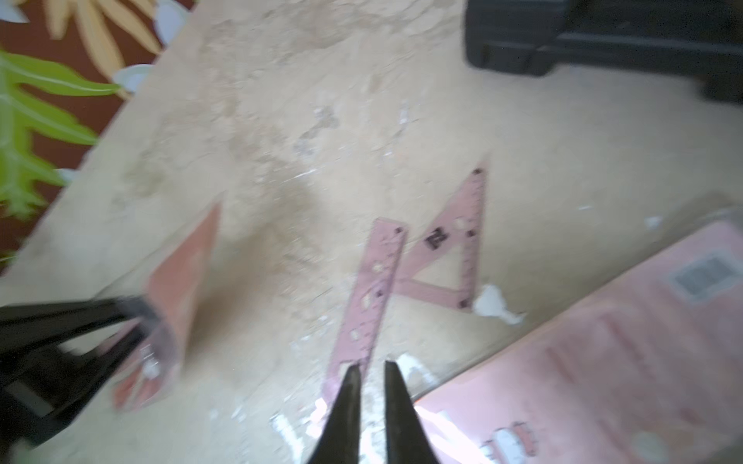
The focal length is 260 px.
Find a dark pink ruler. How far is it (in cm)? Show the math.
Pixel: (354, 343)
Edges: (346, 309), (381, 320)
Apparent span = √((381 − 346)² + (320 − 309)²) = 37 px
Actual span ≈ 2.9 cm
Distance = focal length × actual span / apparent span = 260 × 2.9 / 37 = 20.4 cm
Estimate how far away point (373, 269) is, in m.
0.212
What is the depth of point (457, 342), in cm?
18.0
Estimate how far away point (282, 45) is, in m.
0.327
